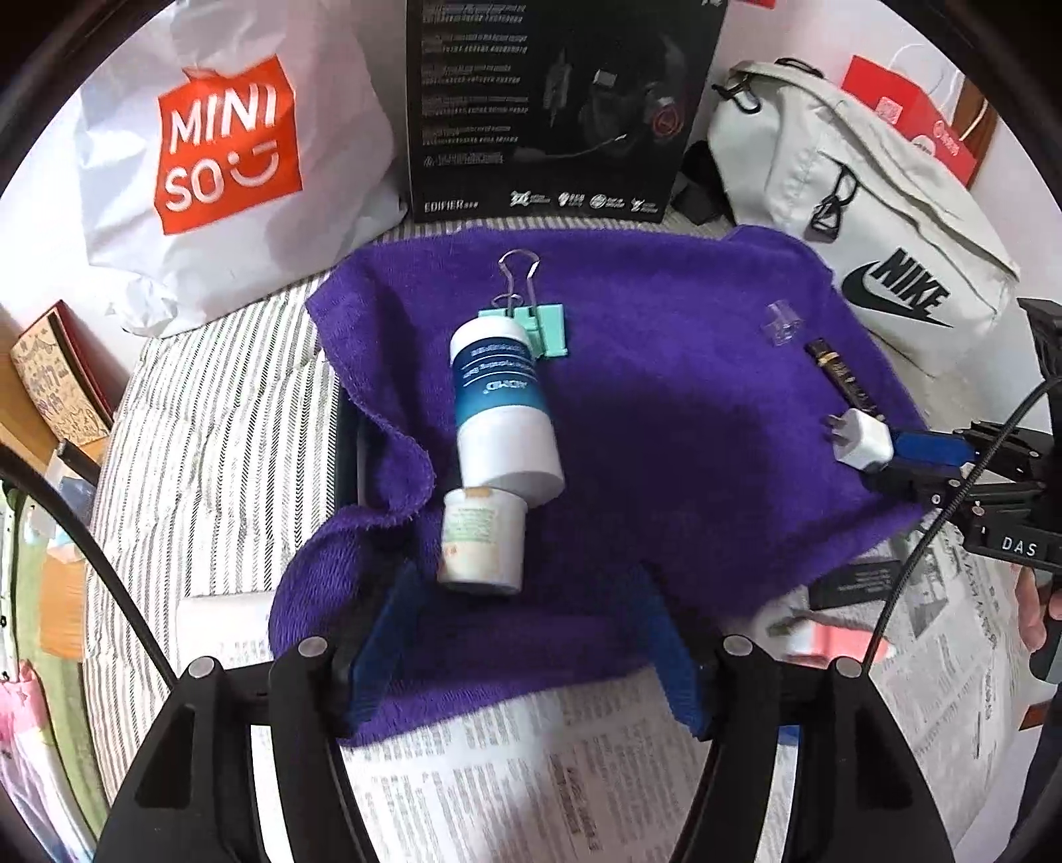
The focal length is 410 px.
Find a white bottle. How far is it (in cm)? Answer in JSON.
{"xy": [506, 445], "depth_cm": 13.6}
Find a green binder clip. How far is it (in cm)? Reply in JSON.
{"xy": [543, 322], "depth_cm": 19.1}
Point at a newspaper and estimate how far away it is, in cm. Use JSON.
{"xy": [573, 774], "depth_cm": 11.7}
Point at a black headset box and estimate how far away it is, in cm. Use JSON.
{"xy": [503, 148], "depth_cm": 22.1}
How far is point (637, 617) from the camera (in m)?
0.103
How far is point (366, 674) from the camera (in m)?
0.071
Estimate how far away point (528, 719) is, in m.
0.127
